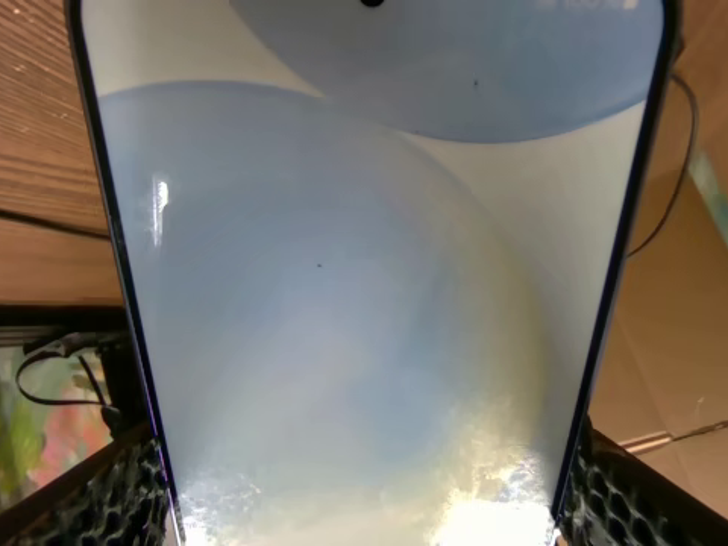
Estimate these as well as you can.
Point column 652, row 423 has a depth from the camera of 86.5 cm.
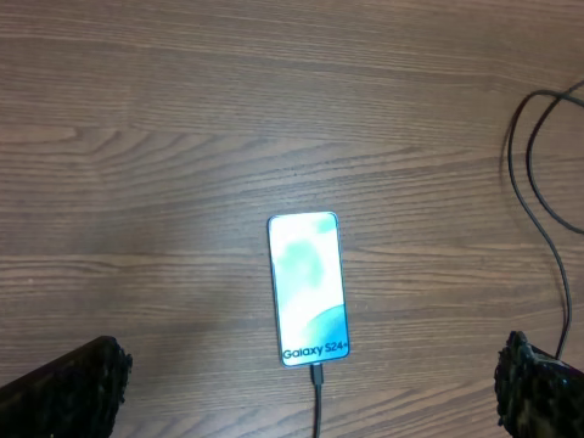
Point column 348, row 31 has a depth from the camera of 46.5 cm.
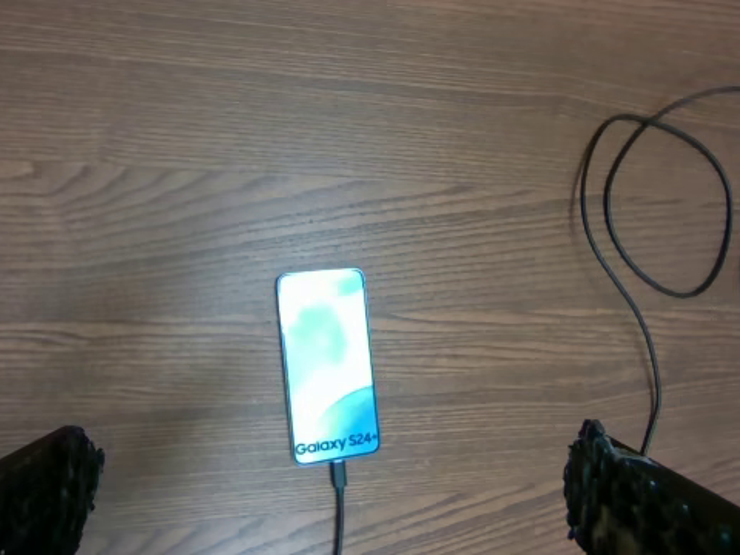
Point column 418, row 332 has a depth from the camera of 45.7 cm.
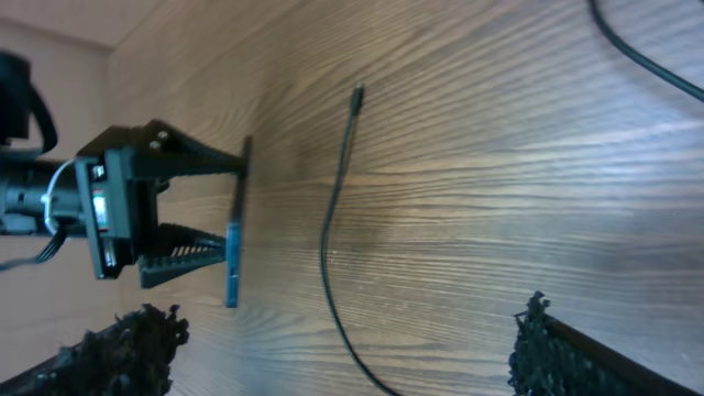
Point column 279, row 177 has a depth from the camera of 45.4 cm.
